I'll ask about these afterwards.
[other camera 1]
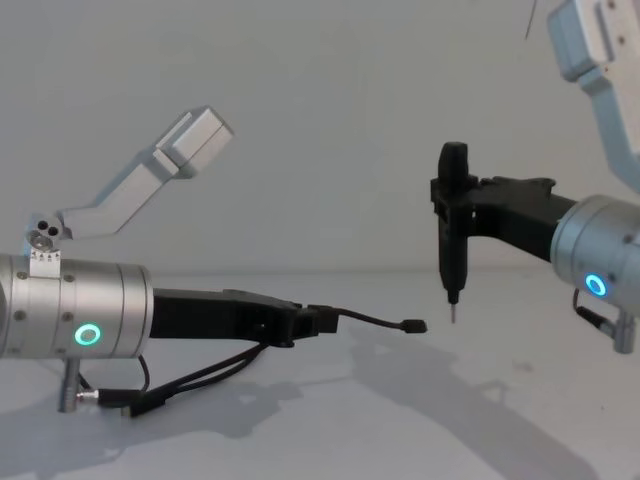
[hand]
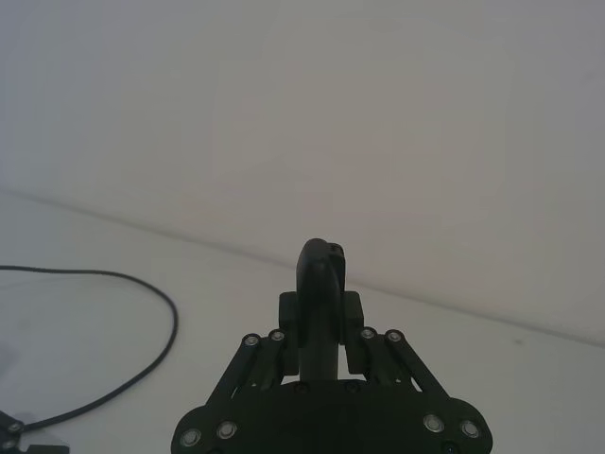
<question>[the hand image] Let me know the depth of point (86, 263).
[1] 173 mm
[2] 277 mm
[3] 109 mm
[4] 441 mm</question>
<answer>[4] 441 mm</answer>
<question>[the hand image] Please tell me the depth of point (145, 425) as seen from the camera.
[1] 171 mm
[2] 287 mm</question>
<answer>[2] 287 mm</answer>
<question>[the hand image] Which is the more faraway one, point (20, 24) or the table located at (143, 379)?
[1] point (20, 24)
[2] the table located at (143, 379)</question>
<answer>[1] point (20, 24)</answer>
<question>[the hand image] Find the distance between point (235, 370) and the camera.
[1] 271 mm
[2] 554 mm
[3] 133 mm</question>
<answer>[3] 133 mm</answer>
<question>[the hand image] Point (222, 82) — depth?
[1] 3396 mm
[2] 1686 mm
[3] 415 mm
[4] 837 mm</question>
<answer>[3] 415 mm</answer>
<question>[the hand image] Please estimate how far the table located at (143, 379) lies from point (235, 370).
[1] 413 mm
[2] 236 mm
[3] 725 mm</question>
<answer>[2] 236 mm</answer>
